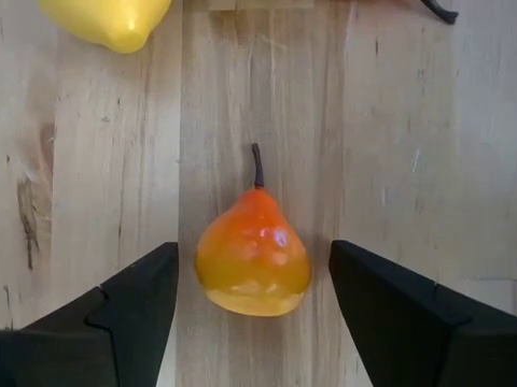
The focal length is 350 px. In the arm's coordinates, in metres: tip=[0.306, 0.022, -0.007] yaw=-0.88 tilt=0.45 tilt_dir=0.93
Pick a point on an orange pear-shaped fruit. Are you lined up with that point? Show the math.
Orange pear-shaped fruit: pixel (253, 258)
Spot straight below the gripper: (261, 251)
Offset right in the picture ≈ -0.001 m
Offset up in the picture ≈ 0.000 m
Picture right, in the arm's axes = (cos(yaw), sin(yaw)) = (cos(-0.88), sin(-0.88)) = (0.637, -0.771)
Picture up, in the arm's axes = (-sin(yaw), cos(yaw)) = (0.771, 0.637)
Move = offset right * picture right + offset up * picture up = -0.001 * (0.637, -0.771) + 0.000 * (0.771, 0.637) = (-0.001, 0.001) m
Goal = tip + move = (0.306, 0.022) + (-0.001, 0.001) = (0.305, 0.023) m
Distance to move = sqrt((-0.001)^2 + 0.001^2) = 0.001 m
Lined up (within 0.02 m)? 0.001 < 0.02, so yes
